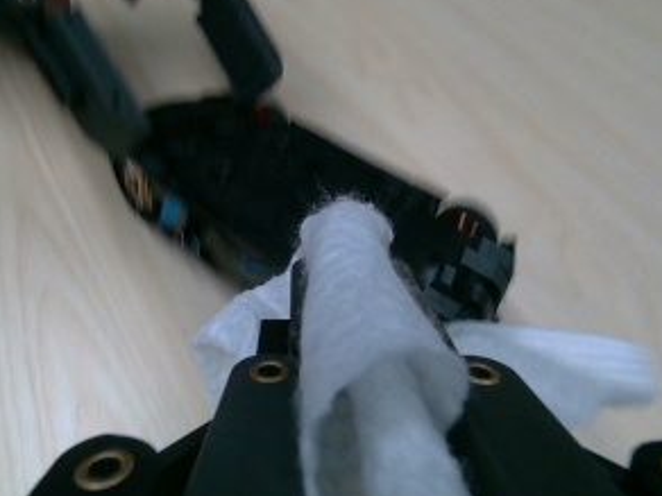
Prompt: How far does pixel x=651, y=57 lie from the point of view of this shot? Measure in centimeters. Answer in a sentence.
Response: The distance from the camera to pixel x=651, y=57 is 27.9 centimeters.

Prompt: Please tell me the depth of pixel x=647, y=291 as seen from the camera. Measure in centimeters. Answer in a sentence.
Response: Measured from the camera, pixel x=647, y=291 is 18.7 centimeters away.

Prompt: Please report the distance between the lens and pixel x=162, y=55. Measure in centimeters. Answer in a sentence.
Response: The estimated depth of pixel x=162, y=55 from the camera is 24.8 centimeters.

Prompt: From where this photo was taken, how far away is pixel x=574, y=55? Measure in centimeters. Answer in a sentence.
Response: From the lens, pixel x=574, y=55 is about 27.6 centimeters away.

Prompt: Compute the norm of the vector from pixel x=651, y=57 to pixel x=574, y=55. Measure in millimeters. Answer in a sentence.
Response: The segment joining pixel x=651, y=57 and pixel x=574, y=55 has a length of 42 millimeters.

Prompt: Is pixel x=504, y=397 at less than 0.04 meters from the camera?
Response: no

